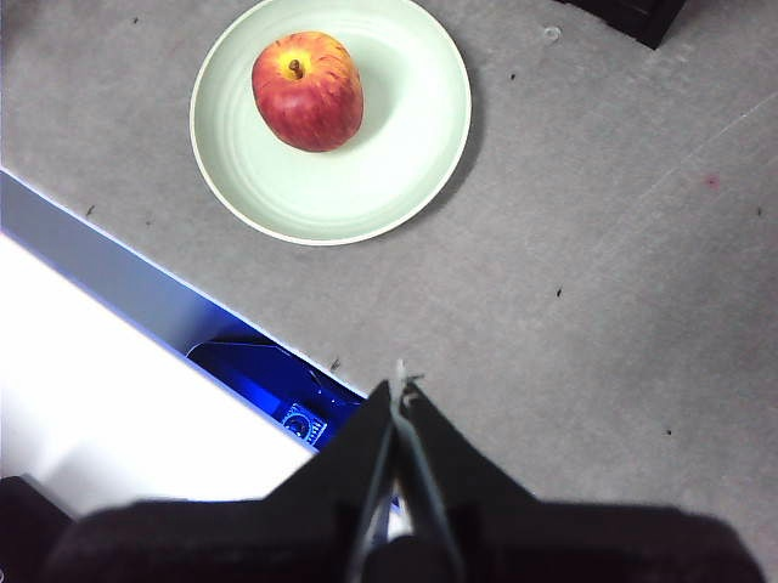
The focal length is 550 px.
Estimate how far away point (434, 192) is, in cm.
37.2
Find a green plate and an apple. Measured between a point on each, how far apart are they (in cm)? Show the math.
Green plate: at (353, 193), depth ≈ 39.4 cm
Apple: at (306, 85), depth ≈ 33.9 cm
Offset in the image plane ≈ 6.2 cm
Depth offset = 39.4 - 33.9 = 5.5 cm
Distance = √(offset in the image plane² + depth offset²) = √(6.2² + 5.5²) = 8.3 cm
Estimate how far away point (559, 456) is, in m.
0.358
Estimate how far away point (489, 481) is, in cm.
8.5
